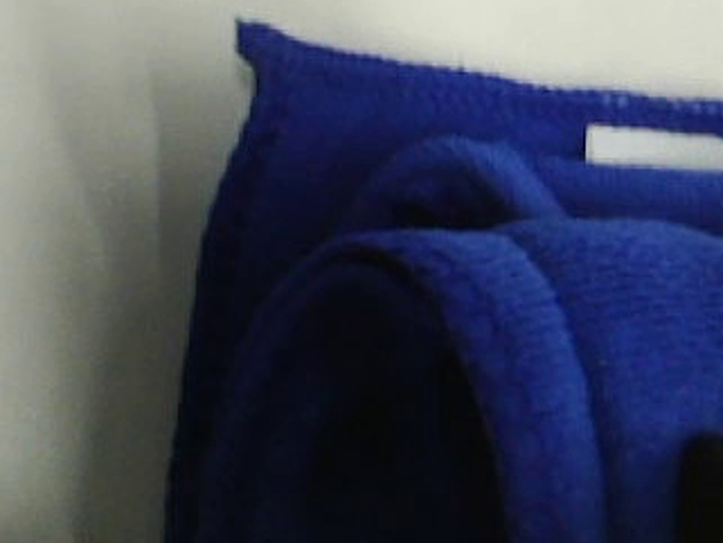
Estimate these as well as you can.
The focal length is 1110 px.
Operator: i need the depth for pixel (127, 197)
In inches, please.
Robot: 6.4
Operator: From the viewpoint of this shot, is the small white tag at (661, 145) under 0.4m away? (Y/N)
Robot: Y
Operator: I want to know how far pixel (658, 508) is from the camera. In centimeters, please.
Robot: 11.6
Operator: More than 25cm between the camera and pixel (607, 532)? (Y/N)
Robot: N
